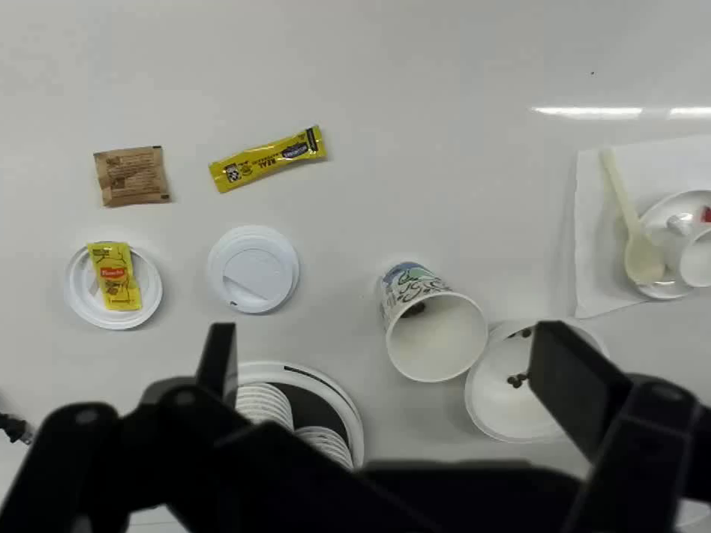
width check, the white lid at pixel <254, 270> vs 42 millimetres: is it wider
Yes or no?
Yes
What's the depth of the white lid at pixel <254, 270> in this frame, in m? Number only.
0.537
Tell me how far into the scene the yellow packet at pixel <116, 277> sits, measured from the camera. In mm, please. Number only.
538
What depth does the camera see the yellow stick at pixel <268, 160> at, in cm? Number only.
51.5
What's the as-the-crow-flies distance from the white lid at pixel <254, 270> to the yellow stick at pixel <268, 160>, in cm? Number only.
10.7
